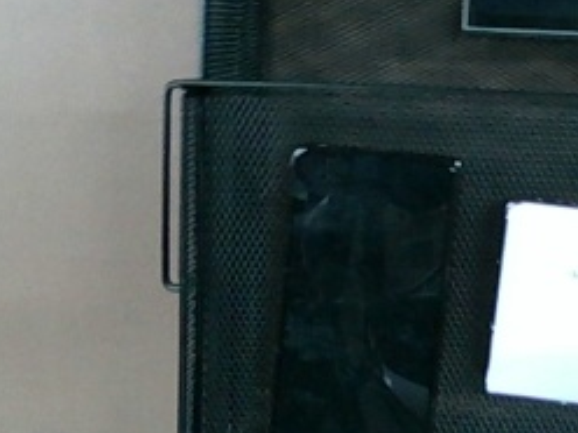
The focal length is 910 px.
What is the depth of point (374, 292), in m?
0.39
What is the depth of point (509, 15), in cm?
42.5
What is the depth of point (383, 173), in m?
0.38
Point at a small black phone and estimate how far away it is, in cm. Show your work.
Position in the image: (367, 210)
Edge pixels: (279, 320), (439, 335)
Span in the image = sqrt((439 - 279)^2 + (335 - 320)^2) = 161 px
True span ≈ 6.9 cm
Depth = focal length * true span / span in the image = 910 * 6.9 / 161 = 39.0 cm
